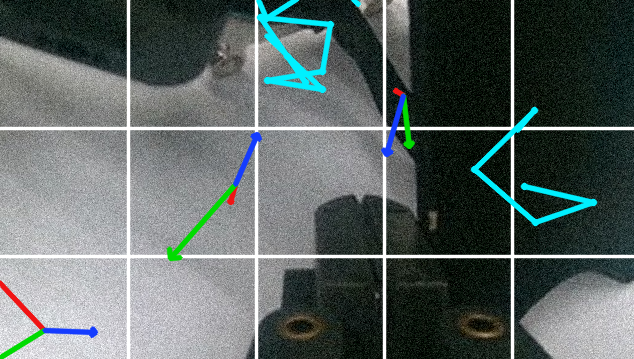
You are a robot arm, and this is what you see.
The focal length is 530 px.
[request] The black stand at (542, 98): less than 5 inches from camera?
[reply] Yes
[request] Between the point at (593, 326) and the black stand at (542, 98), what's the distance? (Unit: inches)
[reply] About 2.2 inches
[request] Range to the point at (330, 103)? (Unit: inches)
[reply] About 6.3 inches
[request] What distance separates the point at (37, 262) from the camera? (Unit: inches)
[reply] About 5.1 inches
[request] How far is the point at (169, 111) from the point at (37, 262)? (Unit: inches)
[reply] About 2.2 inches
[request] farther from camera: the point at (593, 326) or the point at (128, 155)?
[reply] The point at (128, 155)
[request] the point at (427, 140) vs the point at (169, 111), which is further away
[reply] The point at (169, 111)
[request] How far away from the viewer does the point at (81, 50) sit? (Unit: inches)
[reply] About 4.4 inches
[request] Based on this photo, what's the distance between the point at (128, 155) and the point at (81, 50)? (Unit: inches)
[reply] About 1.8 inches
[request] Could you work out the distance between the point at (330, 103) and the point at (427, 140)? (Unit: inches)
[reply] About 3.1 inches
